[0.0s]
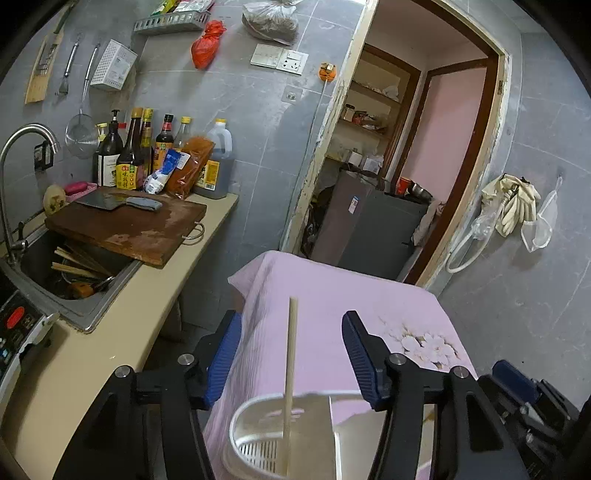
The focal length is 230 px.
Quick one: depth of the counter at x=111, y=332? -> 0.217 m
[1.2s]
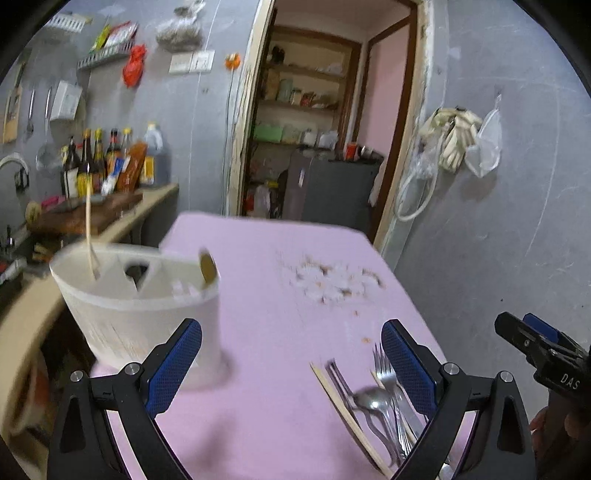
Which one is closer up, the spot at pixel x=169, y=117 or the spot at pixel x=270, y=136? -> The spot at pixel x=169, y=117
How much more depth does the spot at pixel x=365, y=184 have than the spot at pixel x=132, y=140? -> 0.630 m
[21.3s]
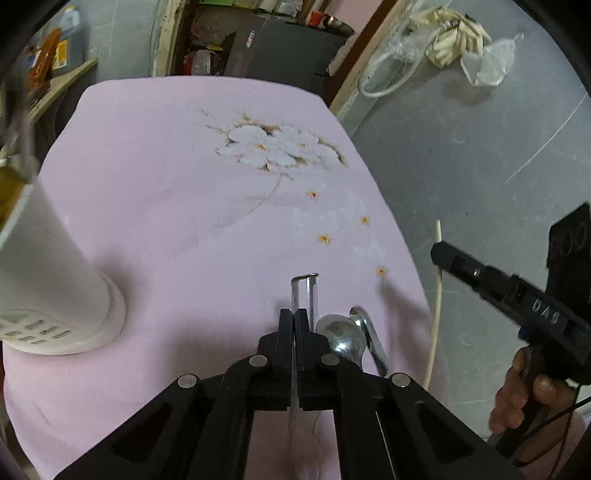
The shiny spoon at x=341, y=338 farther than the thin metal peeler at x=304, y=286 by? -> 0.037 m
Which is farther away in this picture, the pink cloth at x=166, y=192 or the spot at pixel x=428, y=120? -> The spot at pixel x=428, y=120
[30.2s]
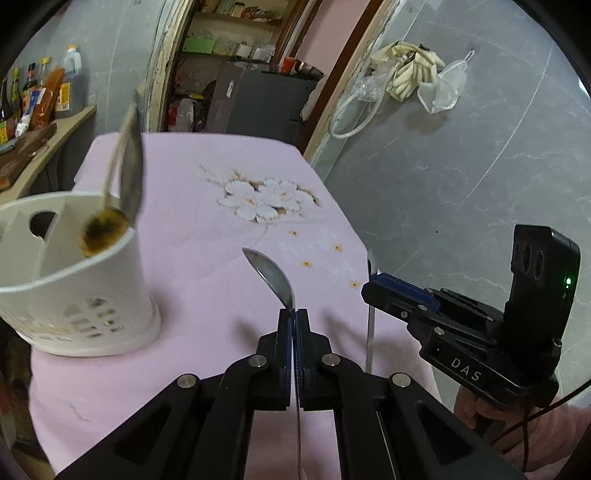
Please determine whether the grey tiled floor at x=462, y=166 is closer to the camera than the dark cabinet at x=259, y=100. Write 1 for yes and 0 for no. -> 1
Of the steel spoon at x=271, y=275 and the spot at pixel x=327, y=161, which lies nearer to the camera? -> The steel spoon at x=271, y=275
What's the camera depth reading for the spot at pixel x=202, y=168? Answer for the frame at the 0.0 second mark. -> 0.619 m
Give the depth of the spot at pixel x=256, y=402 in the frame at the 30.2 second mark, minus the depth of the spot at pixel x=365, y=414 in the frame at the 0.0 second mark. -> -0.098 m
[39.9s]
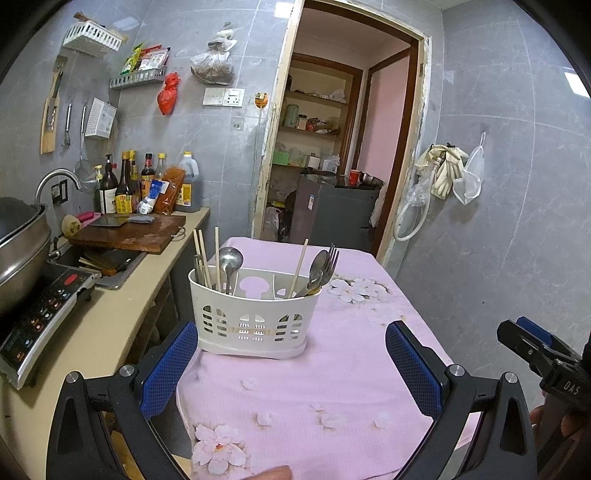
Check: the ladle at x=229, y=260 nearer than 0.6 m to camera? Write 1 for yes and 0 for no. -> 1
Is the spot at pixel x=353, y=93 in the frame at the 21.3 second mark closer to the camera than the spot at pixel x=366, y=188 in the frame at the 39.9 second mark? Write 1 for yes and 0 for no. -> 1
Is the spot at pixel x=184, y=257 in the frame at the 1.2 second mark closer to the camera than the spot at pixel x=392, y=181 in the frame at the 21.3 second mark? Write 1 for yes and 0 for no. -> 1
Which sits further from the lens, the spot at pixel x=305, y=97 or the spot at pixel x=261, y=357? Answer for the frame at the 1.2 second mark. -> The spot at pixel x=305, y=97
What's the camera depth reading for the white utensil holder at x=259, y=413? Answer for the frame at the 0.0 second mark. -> 0.125 m
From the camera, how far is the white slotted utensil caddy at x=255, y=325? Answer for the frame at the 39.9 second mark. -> 0.305 m
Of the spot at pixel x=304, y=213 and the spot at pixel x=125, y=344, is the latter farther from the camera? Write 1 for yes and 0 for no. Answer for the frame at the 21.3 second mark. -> 0
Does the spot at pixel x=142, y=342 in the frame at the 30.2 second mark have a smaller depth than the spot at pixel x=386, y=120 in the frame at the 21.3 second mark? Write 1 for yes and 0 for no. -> 1
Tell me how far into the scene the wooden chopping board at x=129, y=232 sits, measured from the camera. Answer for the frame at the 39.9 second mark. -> 0.561 m
